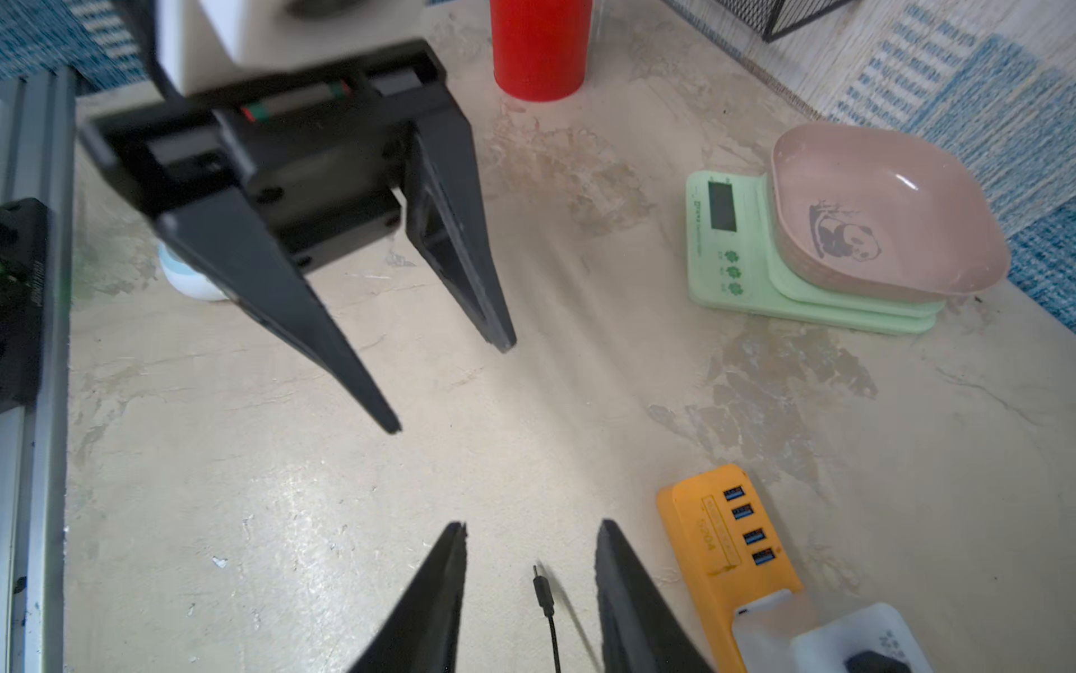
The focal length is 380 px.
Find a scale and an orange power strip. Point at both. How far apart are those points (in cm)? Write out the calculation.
Scale: pixel (741, 276), depth: about 30.0 cm
Orange power strip: pixel (734, 562), depth: about 20.7 cm
Difference in the image plane: about 16.8 cm
Depth difference = 30.0 - 20.7 = 9.3 cm
Total distance = sqrt(difference in the image plane^2 + depth difference^2) = sqrt(16.8^2 + 9.3^2) = 19.2 cm
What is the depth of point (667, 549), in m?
0.237
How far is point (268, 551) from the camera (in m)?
0.234
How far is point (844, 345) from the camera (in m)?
0.300
